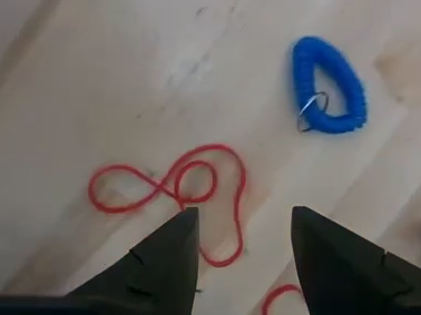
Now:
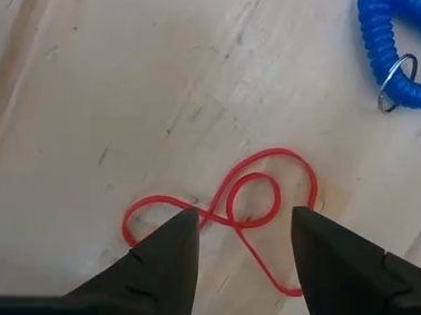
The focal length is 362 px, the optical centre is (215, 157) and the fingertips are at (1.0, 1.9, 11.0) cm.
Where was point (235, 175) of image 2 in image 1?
[185, 160]
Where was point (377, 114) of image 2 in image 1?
[295, 132]
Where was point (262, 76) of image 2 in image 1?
[217, 88]
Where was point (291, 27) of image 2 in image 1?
[244, 56]
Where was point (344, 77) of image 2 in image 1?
[276, 100]
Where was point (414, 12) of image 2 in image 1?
[331, 65]
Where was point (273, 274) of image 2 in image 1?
[202, 246]
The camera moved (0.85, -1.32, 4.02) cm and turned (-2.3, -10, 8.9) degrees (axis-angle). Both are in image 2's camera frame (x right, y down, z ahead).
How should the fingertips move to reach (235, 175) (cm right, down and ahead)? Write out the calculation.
Same point in image 1: (185, 160)
Lens distortion: small
Corrected for the turn = (185, 160) rotated by (2.3, 10, -8.9) degrees = (248, 145)
Shift in y = 145 − 175 = -30 px
Pixels from centre = 145 − 157 = -12 px
Depth = (focal length × move down − pixels from centre × move ahead) / shift = (362 × (-1.32) − (-12) × 4.02) / (-30) = (-477.84 − (-48.24)) / (-30) = -429.6 / (-30) = 14.3 cm
Right of the camera = (x − centre x) × depth / focal length = (235 − 215) × 14.3 / 362 = 0.8 cm
Down from the camera = (y − centre y) × depth / focal length = (175 − 157) × 14.3 / 362 = 0.7 cm
Offset = (right, down, depth) − fingertips = (0.8, 0.7, 14.3) − (1.0, 1.9, 11.0) = (-0.2, -1.2, 3.3) cm
Between the fingers? no
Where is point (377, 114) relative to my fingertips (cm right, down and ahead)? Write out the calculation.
Same point in image 1: (295, 132)
Lens distortion: small, but there's too little parallax to triangulate reliably
Estimated depth ≈ 14.9 cm
Right of the camera = (x − centre x) × depth / focal length = (377 − 215) × 14.9 / 362 = 6.7 cm
Down from the camera = (y − centre y) × depth / focal length = (114 − 157) × 14.9 / 362 = -1.8 cm
Offset = (right, down, depth) − fingertips = (6.7, -1.8, 14.9) − (1.0, 1.9, 11.0) = (5.7, -3.7, 3.9) cm
Between the fingers? no
